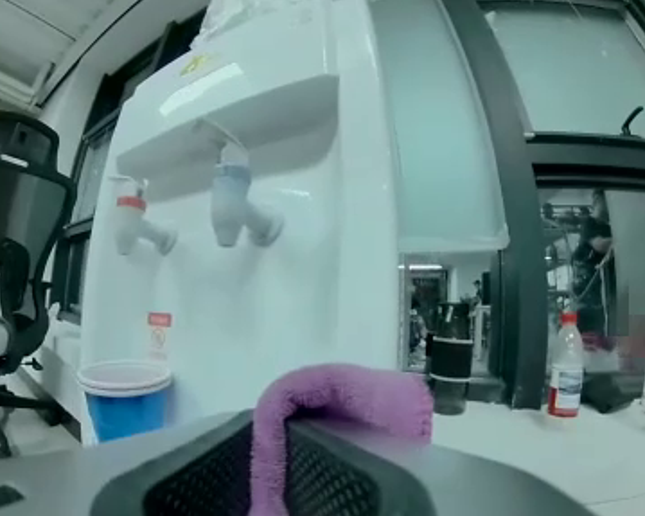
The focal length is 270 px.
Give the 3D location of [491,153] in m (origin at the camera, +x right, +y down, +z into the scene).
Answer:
(0.495, -0.301, 0.728)

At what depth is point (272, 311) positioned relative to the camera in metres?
0.176

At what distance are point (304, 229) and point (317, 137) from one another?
0.070m

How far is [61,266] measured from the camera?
148.5 centimetres

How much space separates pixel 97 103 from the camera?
1.705m

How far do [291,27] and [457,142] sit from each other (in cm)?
78.1

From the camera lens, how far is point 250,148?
209 mm

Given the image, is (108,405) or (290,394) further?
(108,405)

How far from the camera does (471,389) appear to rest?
2.008ft

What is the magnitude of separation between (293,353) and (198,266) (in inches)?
4.22

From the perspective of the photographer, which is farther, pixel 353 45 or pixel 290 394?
pixel 353 45

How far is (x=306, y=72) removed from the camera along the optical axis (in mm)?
163

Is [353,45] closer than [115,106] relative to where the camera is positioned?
Yes

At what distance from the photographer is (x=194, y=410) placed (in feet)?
0.581

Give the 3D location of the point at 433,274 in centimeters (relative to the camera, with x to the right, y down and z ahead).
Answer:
(34.1, 4.7, 82.0)

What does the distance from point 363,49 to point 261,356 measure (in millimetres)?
219

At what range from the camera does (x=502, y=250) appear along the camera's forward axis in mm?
710
